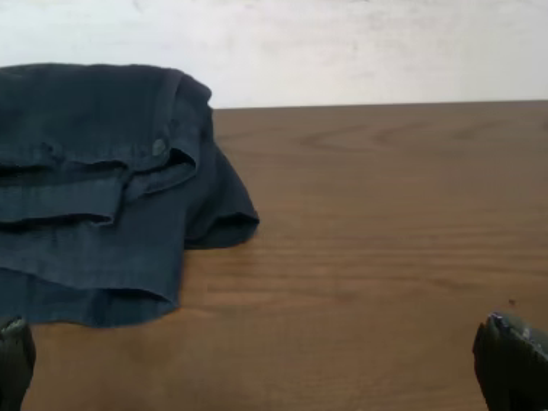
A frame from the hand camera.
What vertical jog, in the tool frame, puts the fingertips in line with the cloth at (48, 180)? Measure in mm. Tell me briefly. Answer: It's 93 millimetres down in the gripper's frame.
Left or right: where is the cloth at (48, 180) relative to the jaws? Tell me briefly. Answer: Should be left.
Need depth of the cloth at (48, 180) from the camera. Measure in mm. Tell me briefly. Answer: Around 363 millimetres.
